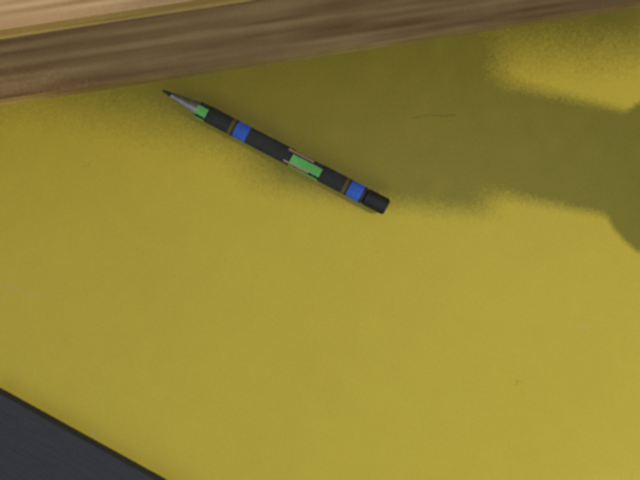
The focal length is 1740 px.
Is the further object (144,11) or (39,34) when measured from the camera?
(39,34)

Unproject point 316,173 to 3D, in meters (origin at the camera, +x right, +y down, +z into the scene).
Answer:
(-0.002, -0.033, 0.865)

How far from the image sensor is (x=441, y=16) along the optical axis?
86.1 centimetres

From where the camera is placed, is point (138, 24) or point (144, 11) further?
point (138, 24)

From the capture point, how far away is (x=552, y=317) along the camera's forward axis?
0.869 metres

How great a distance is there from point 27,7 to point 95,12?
28 millimetres

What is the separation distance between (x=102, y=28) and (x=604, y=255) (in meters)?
0.275

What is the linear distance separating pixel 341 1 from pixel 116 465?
0.834ft

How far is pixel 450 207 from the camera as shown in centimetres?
87.2

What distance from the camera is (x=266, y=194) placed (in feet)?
2.862

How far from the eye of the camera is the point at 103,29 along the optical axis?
86.0 cm

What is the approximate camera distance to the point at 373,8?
861 mm

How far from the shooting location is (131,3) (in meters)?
0.701

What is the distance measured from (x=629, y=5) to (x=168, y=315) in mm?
278

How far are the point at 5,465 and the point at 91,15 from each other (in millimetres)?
258

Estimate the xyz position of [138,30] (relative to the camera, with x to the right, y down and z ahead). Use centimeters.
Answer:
(-9.0, -10.4, 86.0)

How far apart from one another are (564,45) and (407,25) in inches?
3.25

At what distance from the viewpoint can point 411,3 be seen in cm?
86.2

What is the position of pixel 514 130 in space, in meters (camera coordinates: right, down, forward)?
(0.098, -0.055, 0.875)

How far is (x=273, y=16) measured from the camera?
861 mm
